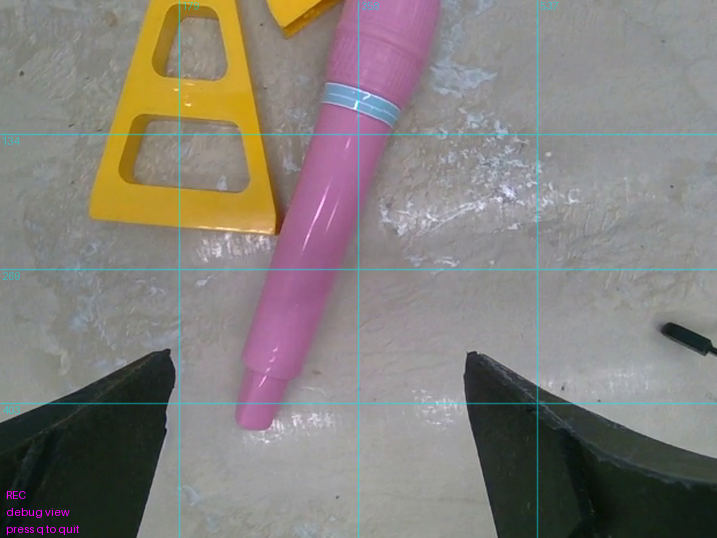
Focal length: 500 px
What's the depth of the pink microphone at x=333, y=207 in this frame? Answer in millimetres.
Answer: 229 mm
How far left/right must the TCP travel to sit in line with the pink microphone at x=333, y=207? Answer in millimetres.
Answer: right 3 mm
